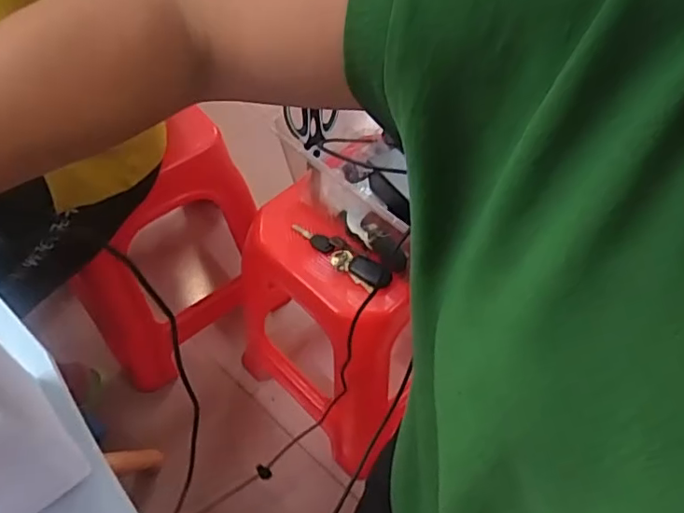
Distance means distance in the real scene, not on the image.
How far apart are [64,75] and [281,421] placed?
94.1 centimetres

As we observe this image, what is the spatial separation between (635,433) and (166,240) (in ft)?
4.159

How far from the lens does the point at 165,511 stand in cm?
100.8

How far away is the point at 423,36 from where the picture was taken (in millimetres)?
236

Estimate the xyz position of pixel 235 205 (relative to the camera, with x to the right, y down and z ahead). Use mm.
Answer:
(-187, -89, 975)

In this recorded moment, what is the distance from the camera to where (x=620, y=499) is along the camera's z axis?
23.5cm

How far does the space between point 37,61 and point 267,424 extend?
0.939 meters

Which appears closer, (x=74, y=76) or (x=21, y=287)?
(x=74, y=76)

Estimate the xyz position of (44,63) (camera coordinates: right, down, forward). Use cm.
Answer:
(-13.6, -8.8, 25.3)

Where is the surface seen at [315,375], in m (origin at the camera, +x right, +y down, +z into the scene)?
(-0.054, 0.247, 1.151)

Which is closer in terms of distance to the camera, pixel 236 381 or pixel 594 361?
pixel 594 361

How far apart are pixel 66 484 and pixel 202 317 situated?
0.741 meters

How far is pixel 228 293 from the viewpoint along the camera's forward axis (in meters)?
1.099

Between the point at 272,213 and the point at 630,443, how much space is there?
65.7 centimetres

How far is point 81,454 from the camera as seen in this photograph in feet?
1.186

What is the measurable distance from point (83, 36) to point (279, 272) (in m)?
0.545

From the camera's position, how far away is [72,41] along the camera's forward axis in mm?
255

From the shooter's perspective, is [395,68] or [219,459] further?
[219,459]

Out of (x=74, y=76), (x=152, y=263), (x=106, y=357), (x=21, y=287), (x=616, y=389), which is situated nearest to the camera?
(x=616, y=389)

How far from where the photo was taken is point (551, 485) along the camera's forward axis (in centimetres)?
26.2

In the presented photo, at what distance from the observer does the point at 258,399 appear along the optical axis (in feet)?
3.670

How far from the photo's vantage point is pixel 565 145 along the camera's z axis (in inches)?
8.75

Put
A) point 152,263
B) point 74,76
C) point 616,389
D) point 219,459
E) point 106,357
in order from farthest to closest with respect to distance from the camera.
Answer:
point 152,263 → point 106,357 → point 219,459 → point 74,76 → point 616,389
